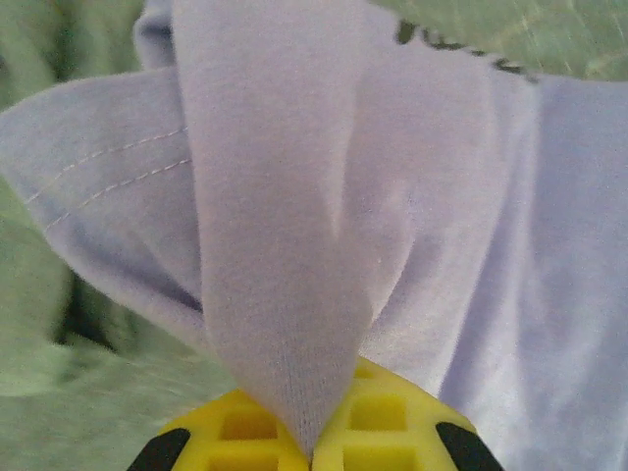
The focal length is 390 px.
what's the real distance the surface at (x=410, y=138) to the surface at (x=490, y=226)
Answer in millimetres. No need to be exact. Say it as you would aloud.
Sixty-one millimetres
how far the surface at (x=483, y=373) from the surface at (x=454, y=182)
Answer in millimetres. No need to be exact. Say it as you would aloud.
Ninety-eight millimetres
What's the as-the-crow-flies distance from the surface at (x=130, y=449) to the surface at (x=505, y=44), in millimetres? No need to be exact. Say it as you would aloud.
Three hundred twenty-three millimetres
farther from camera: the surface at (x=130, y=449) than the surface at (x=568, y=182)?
Yep
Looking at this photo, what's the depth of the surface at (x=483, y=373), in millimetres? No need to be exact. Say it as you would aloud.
One hundred ninety-five millimetres
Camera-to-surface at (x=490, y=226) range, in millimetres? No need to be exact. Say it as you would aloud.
One hundred ninety-five millimetres
